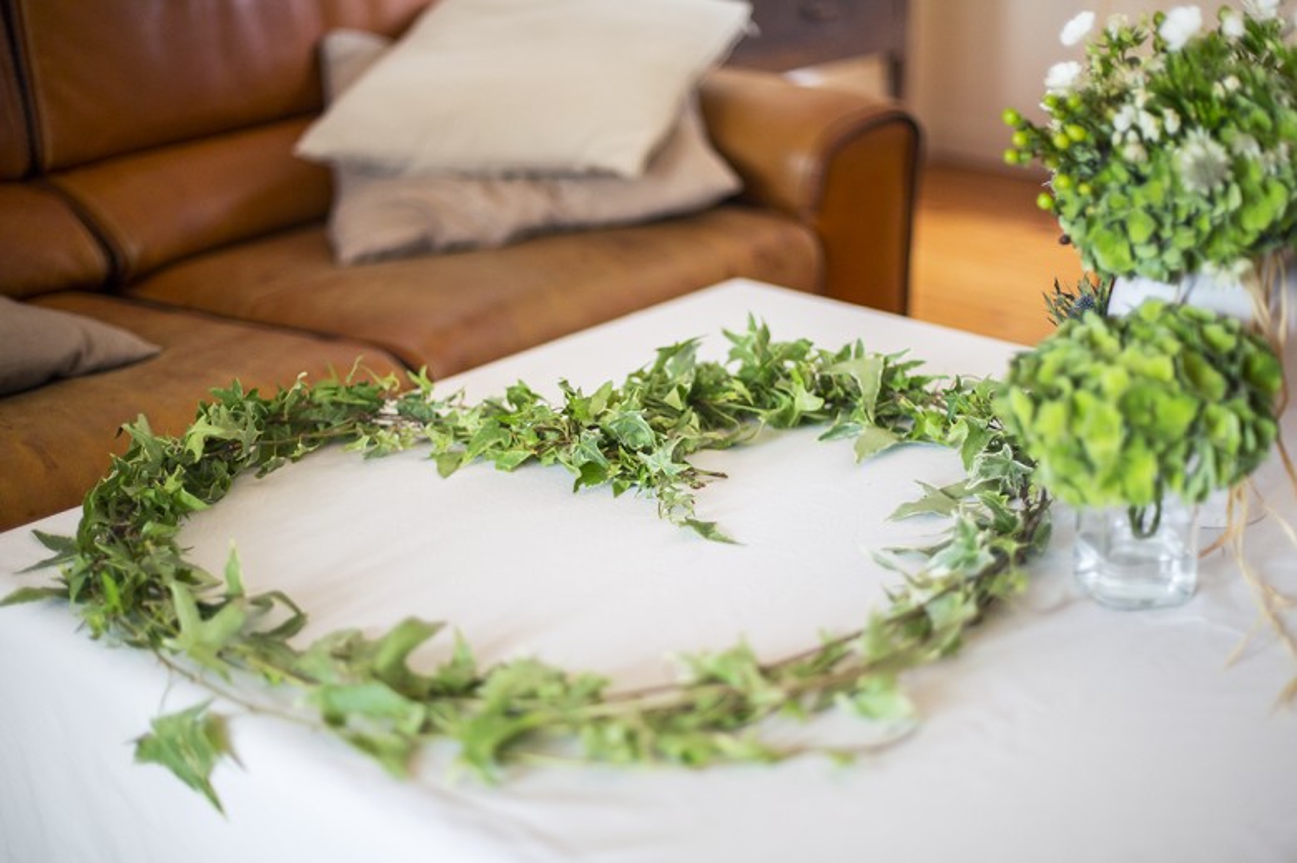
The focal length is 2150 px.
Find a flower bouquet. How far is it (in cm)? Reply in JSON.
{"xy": [1141, 434], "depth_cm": 125.3}
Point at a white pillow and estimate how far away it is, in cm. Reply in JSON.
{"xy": [503, 200], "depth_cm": 213.0}
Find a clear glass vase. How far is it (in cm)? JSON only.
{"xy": [1138, 554], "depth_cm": 132.4}
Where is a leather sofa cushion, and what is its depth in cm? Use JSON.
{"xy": [488, 281], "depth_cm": 200.1}
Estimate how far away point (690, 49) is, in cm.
222.6
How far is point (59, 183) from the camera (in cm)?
209.1
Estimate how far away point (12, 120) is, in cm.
205.9
